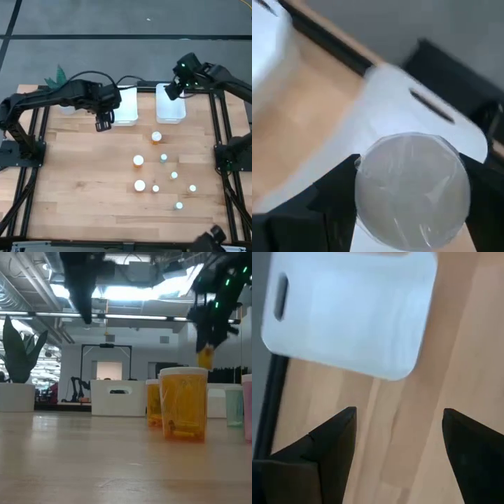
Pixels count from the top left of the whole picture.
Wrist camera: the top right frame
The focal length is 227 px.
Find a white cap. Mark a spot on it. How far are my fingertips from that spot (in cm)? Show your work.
Where the fingertips would meet: at (408, 163), depth ≈ 10.9 cm
White cap: at (413, 189), depth ≈ 8.1 cm
Forward = object depth - fingertip depth = 8.1 - 10.9 = -2.8 cm
Right of the fingertips ≈ -0.1 cm
Down from the fingertips ≈ 0.5 cm
Total distance = √(forward² + right² + down²) = √((-2.8)² + (-0.1)² + 0.5²) = 2.8 cm
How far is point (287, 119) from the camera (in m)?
0.291
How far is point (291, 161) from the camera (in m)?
0.282
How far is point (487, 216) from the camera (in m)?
0.075
